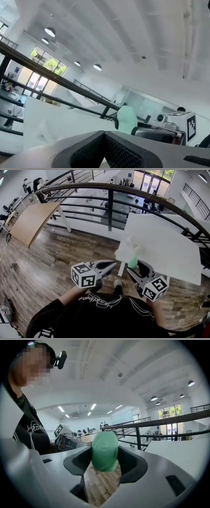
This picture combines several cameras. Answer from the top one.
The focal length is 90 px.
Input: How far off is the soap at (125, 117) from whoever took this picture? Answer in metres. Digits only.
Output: 0.16
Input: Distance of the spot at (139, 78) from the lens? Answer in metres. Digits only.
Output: 4.73
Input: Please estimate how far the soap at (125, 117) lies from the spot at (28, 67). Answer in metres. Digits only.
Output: 0.84
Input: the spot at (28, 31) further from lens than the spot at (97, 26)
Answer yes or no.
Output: Yes.
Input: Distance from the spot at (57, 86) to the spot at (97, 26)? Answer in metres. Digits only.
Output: 4.98
